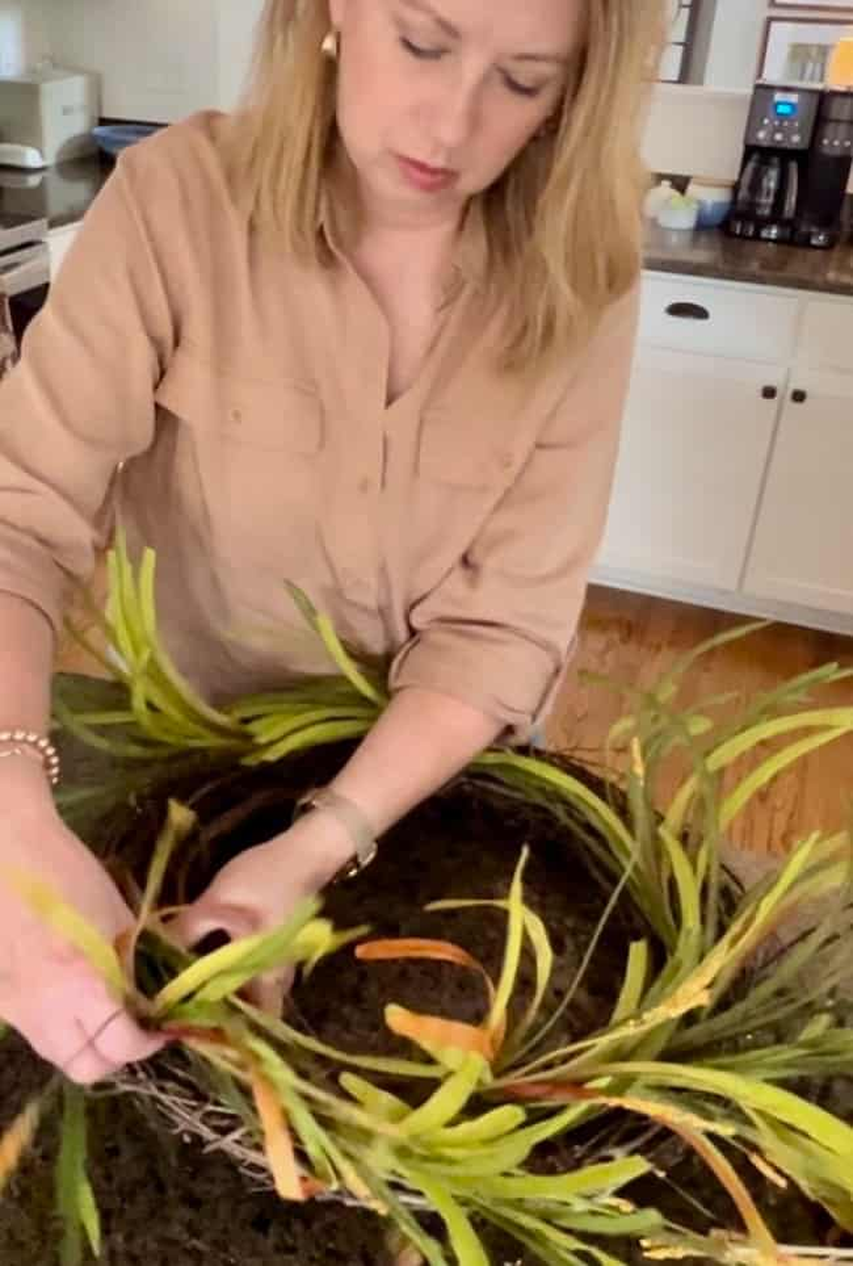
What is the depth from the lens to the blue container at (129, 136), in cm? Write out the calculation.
Opposite edges: (107, 160), (161, 124)
Real size across the line of sight ≈ 15.4 cm
Size in the image = √((161 − 107)² + (160 − 124)²) = 65 px
Focal length ≈ 1330 px
Depth = focal length × real size ÷ size in the image = 1330 × 15.4 ÷ 65 = 315.1 cm
